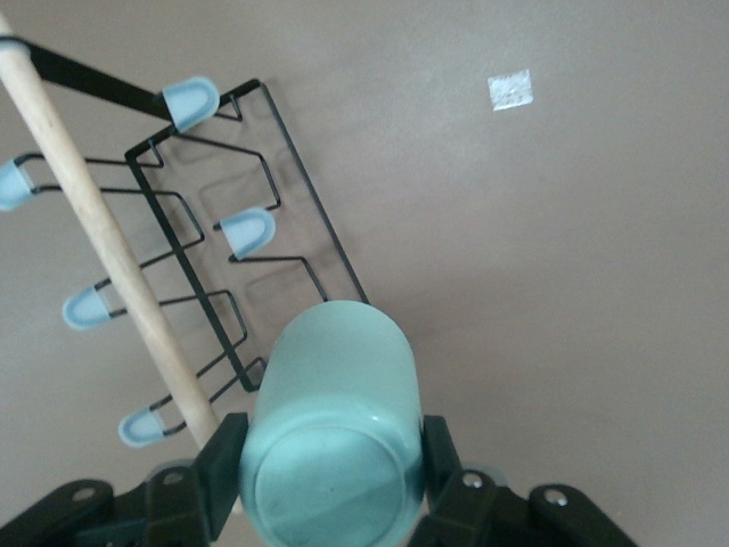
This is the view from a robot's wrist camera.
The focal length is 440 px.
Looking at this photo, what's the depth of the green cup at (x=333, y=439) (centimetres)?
12.8 centimetres
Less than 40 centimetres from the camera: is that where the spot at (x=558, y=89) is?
Yes
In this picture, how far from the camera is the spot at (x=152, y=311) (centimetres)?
20.5 centimetres
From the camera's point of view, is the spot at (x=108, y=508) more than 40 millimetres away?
Yes
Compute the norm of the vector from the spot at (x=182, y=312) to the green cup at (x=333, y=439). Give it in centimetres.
30.6 centimetres
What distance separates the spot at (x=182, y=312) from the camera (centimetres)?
39.1 centimetres
